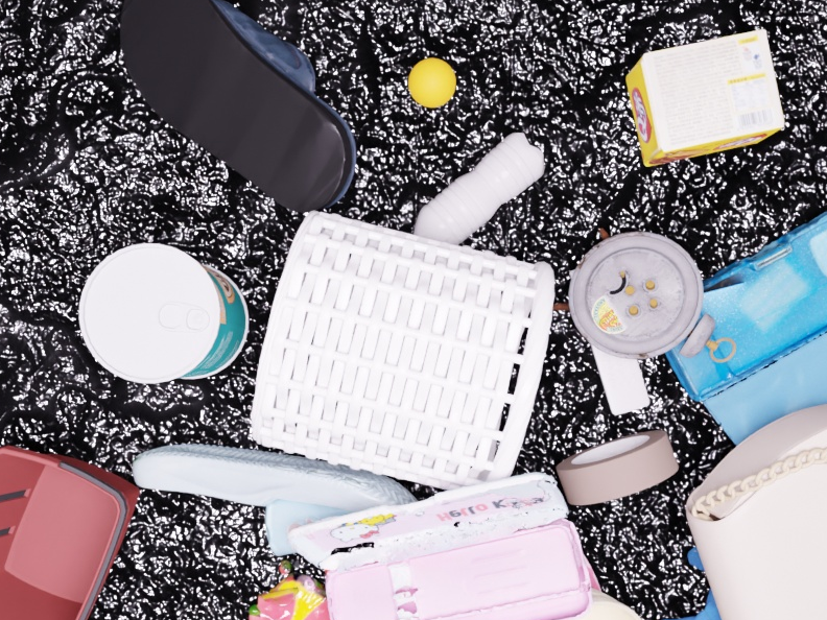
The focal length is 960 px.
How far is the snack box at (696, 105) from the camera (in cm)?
80.0
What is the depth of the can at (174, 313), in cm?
75.1
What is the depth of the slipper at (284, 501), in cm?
77.7
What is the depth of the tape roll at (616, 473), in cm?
78.2
